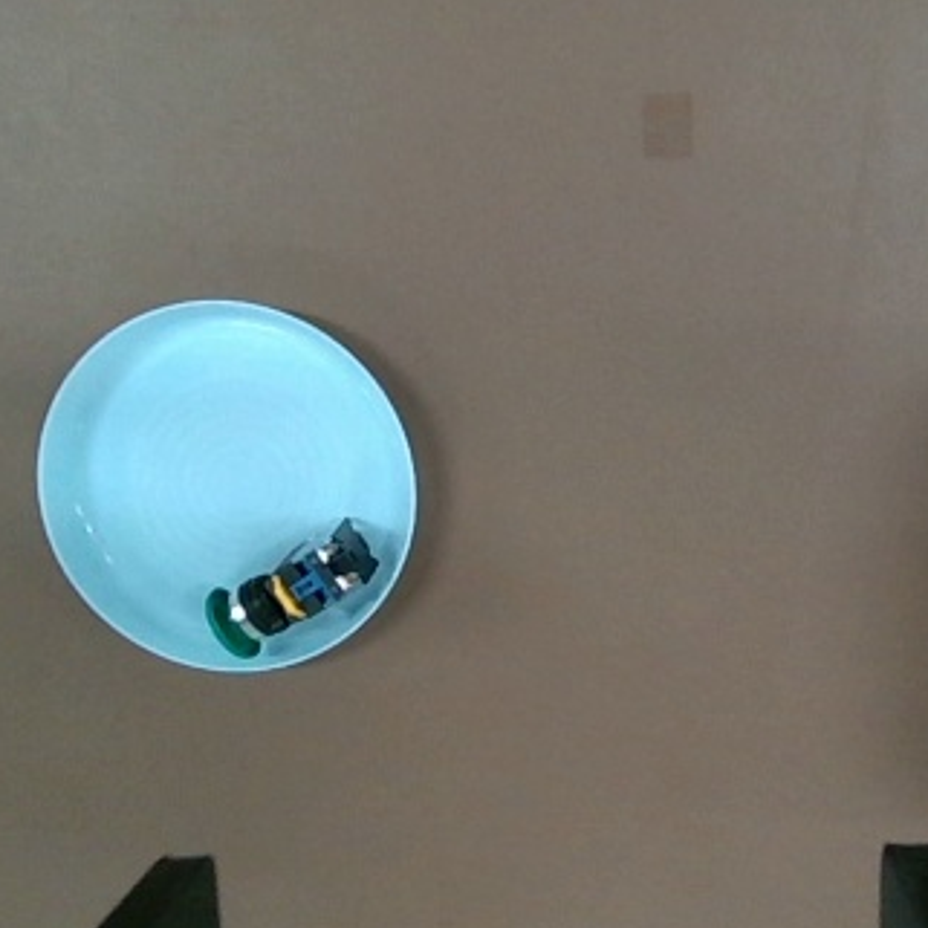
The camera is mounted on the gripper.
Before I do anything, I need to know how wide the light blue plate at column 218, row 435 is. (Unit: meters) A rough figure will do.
0.18 m.
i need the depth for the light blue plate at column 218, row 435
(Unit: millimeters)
551 mm.
